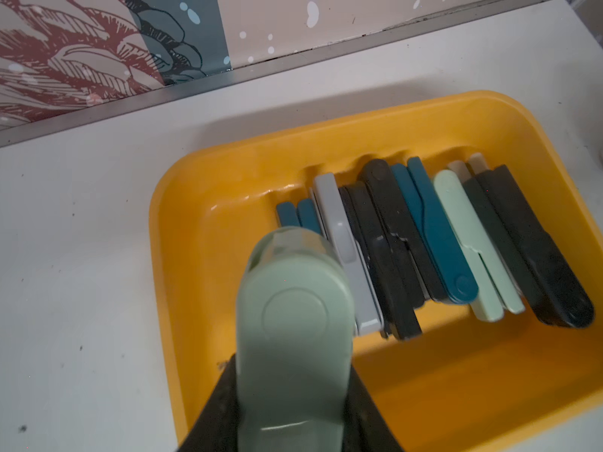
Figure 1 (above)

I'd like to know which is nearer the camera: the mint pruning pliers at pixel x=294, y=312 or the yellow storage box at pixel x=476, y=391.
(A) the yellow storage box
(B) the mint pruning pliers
B
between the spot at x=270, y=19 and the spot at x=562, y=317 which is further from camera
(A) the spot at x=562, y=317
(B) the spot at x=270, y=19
B
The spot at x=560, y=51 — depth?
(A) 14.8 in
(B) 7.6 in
A
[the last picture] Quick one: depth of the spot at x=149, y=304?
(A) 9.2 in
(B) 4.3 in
A
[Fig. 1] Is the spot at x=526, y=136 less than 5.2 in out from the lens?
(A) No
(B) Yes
A
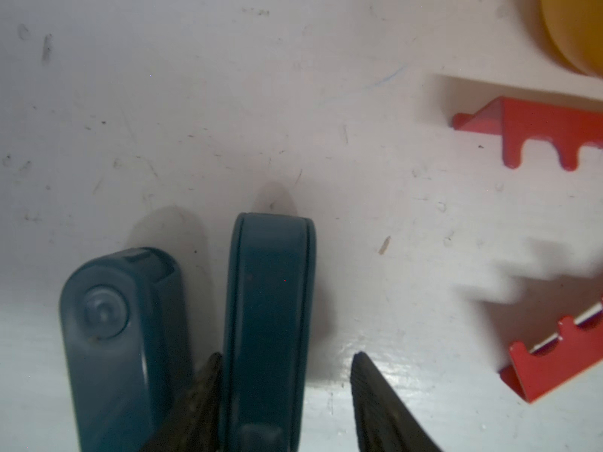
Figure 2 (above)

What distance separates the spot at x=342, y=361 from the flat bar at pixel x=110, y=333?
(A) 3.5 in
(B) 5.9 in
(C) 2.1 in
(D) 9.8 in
A
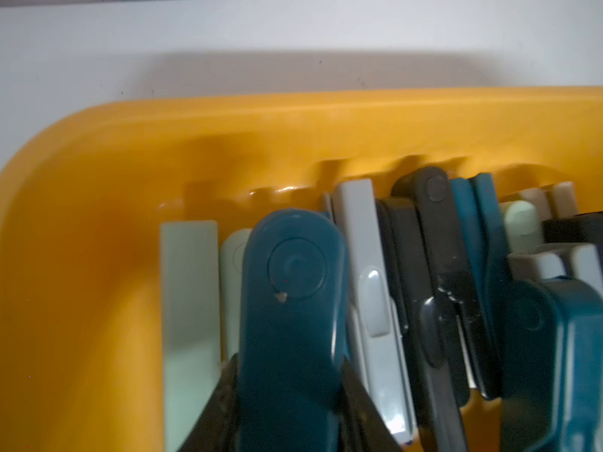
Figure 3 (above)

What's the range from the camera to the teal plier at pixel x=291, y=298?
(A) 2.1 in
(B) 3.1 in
B
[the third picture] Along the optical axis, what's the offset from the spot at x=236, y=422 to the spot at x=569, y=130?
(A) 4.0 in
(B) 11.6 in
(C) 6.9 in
A
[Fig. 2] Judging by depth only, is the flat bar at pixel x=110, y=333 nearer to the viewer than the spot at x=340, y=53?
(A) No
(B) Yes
B
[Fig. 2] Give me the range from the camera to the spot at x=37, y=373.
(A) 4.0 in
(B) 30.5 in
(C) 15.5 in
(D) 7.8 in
A
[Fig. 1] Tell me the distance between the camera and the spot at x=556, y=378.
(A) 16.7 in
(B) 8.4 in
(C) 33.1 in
B
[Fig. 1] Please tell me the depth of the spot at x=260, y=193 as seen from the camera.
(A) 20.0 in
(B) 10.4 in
B
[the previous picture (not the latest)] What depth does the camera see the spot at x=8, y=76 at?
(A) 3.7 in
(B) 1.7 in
A
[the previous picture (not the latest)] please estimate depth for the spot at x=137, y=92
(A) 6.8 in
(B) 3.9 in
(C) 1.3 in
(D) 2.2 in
B
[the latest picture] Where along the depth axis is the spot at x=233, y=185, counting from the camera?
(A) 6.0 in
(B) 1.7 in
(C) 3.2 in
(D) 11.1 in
A
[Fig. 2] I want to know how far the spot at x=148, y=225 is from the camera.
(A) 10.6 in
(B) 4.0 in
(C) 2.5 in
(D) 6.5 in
B
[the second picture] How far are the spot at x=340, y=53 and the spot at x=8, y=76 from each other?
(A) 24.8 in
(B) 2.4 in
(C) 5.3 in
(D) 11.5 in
C
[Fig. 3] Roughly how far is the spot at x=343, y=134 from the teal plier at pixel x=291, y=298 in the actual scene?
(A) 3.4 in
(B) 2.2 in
A
